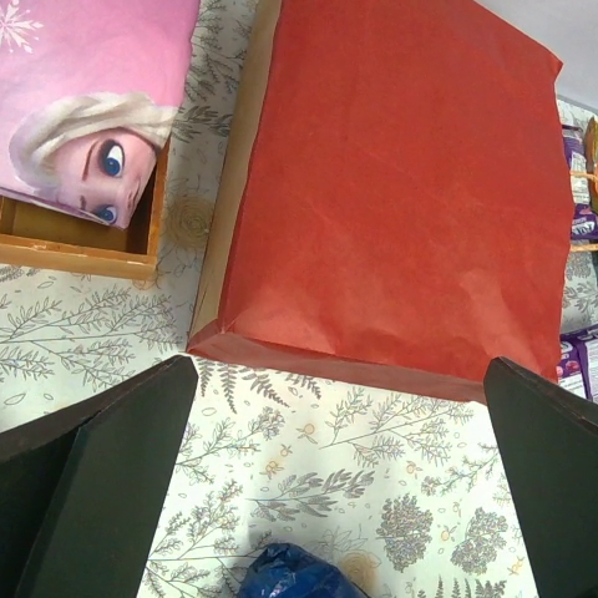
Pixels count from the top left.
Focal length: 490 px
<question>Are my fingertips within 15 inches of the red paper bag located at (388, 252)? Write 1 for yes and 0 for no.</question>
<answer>1</answer>
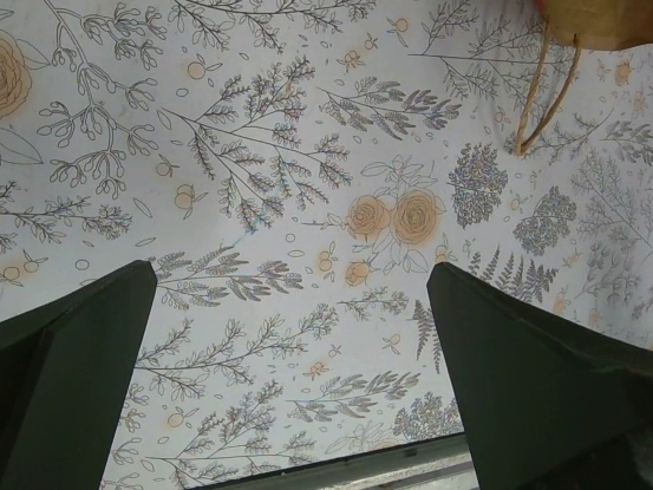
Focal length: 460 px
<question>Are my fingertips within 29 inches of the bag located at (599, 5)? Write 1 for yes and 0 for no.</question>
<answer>1</answer>
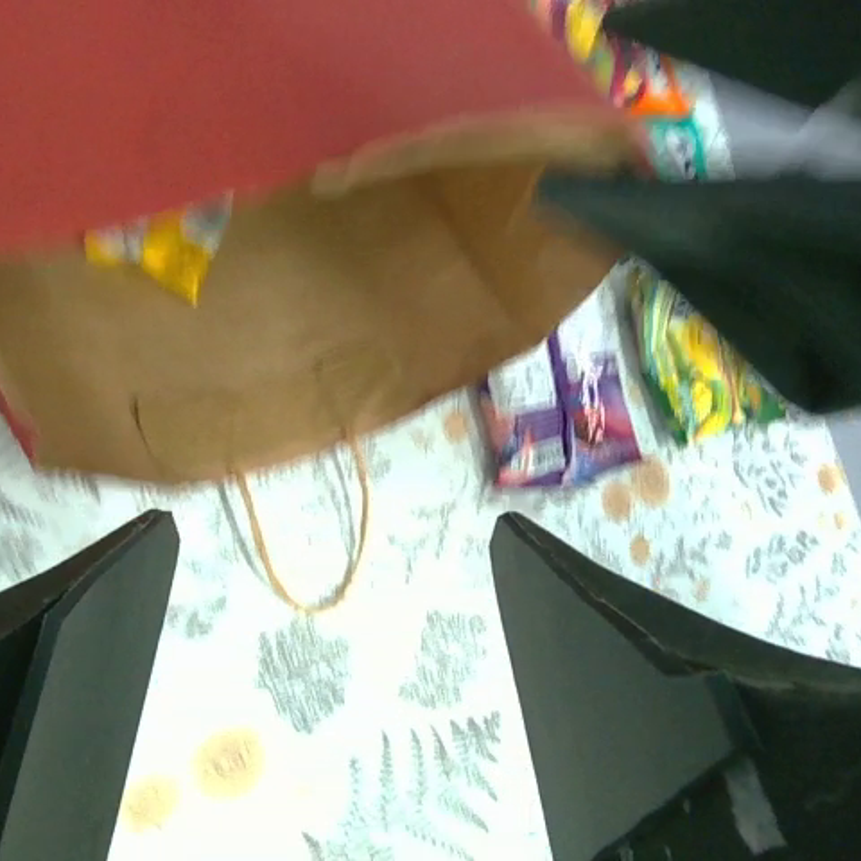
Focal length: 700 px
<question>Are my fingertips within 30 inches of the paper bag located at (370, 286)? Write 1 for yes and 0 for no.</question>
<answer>1</answer>
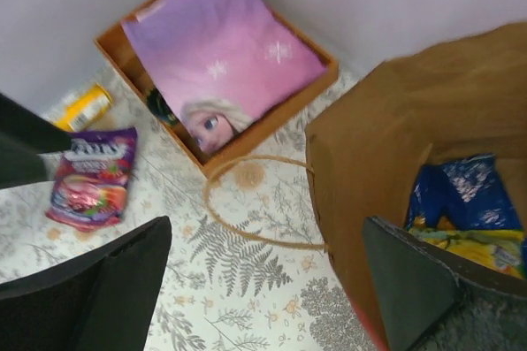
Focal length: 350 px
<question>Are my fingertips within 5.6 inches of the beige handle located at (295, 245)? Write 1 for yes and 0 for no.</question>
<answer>0</answer>
